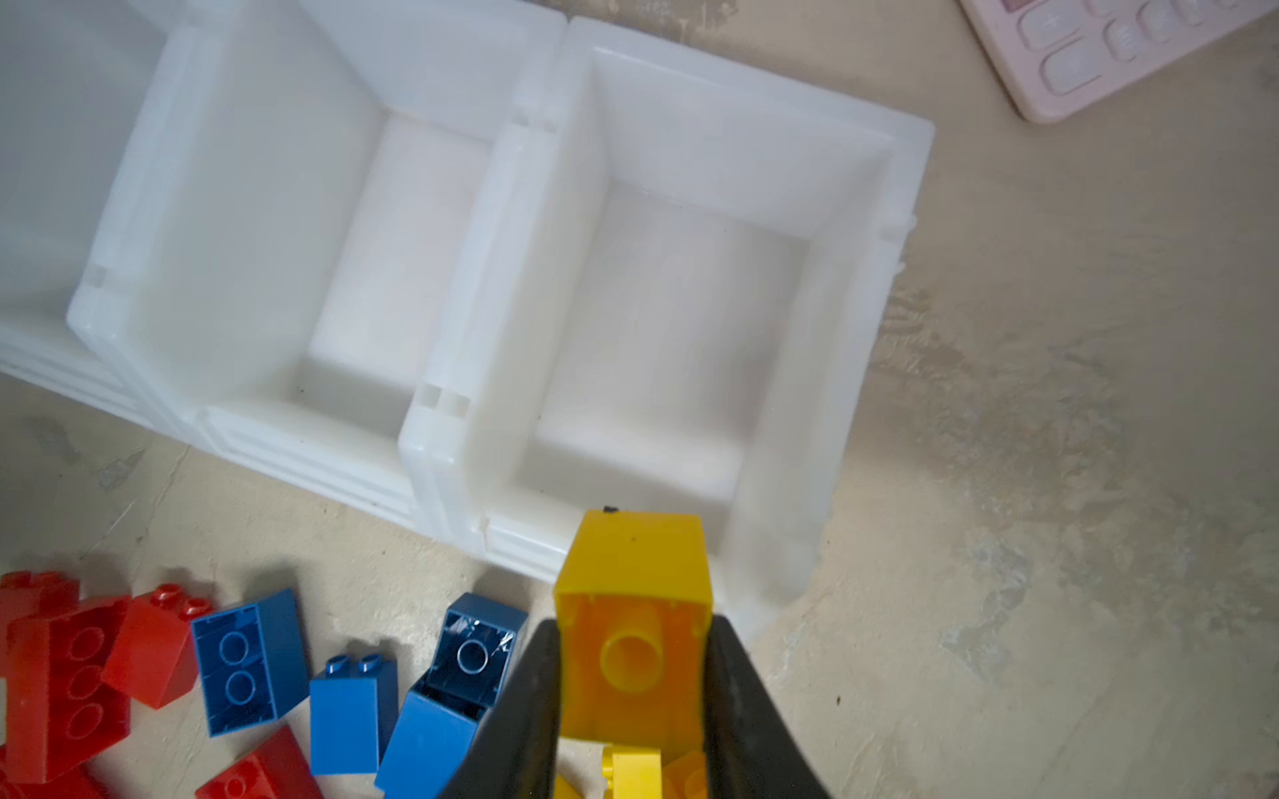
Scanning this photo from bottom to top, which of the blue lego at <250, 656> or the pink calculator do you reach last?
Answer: the pink calculator
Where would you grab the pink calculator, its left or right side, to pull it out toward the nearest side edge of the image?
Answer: right
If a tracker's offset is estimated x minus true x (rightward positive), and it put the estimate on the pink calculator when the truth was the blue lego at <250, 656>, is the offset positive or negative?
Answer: positive
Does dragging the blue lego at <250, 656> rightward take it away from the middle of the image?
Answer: no
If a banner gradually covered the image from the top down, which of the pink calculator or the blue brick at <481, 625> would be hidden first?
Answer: the pink calculator
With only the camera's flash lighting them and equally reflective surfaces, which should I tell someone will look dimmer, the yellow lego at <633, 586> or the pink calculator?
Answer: the pink calculator
